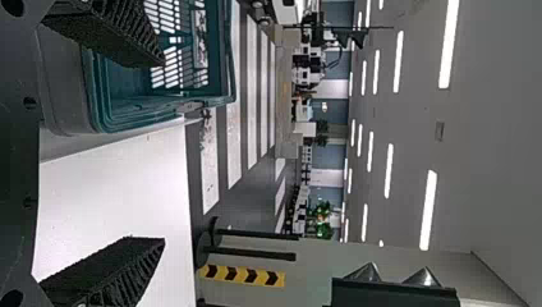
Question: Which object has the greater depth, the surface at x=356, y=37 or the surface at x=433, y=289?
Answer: the surface at x=356, y=37

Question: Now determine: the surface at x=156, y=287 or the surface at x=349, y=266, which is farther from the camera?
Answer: the surface at x=349, y=266

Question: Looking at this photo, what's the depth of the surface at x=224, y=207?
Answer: 3.20 m

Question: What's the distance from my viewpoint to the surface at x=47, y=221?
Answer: 0.32 m

